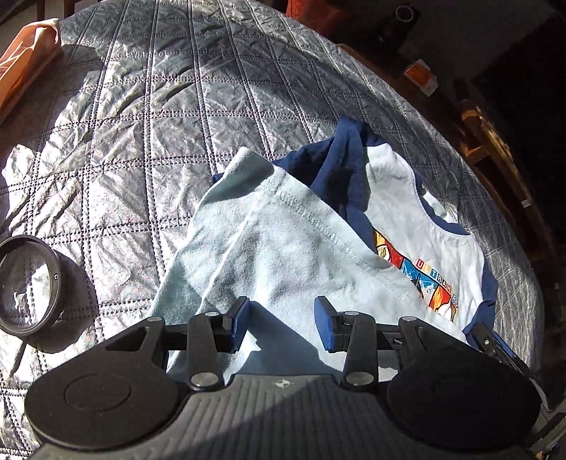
Estimate how far the point at (410, 271) lies from the point at (311, 66) in the physical scene.
1) 27cm
2) 16cm
Answer: 1
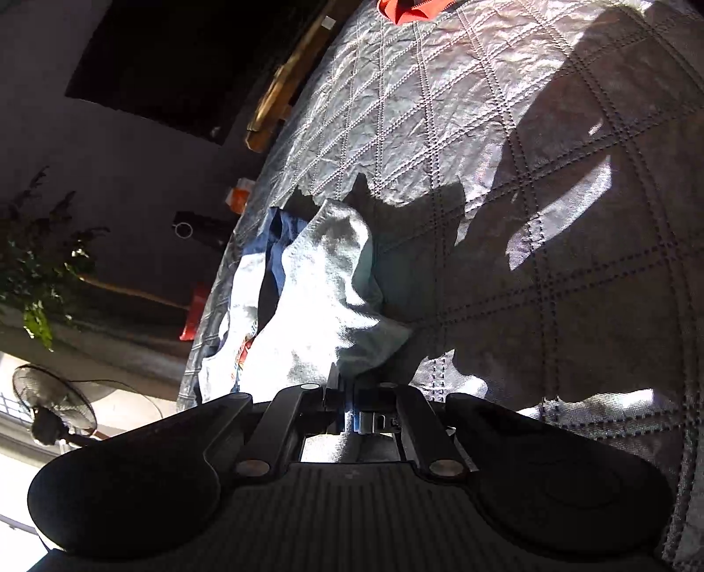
Estimate how far the point at (448, 82) lies from the point at (478, 291) in the physical scene.
1) 15cm
2) 27cm
Answer: 1
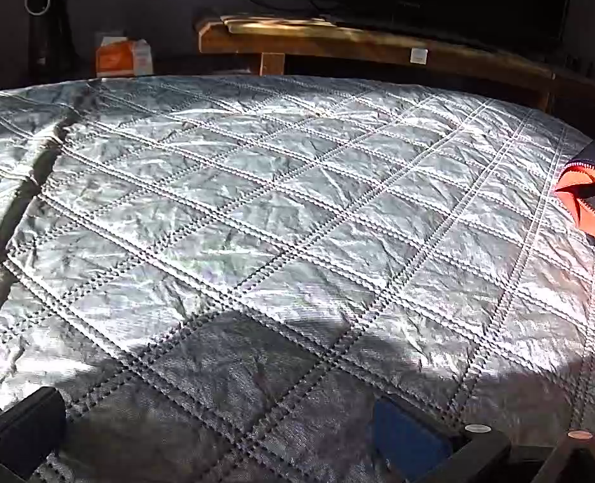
Estimate how far the point at (482, 116) lies from the point at (241, 379) in the physical scene.
1) 43cm
2) 69cm
Answer: 1
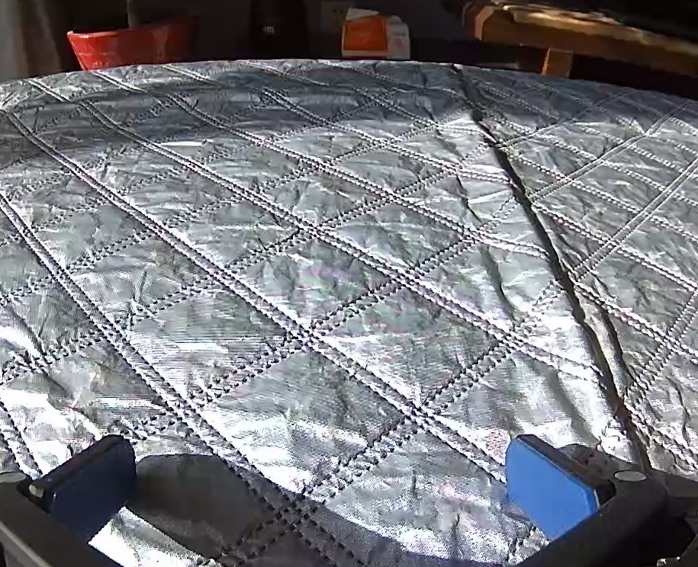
Estimate how far the point at (331, 134) lies from the point at (506, 514) in the physical scene.
1) 26cm
2) 15cm
Answer: 1
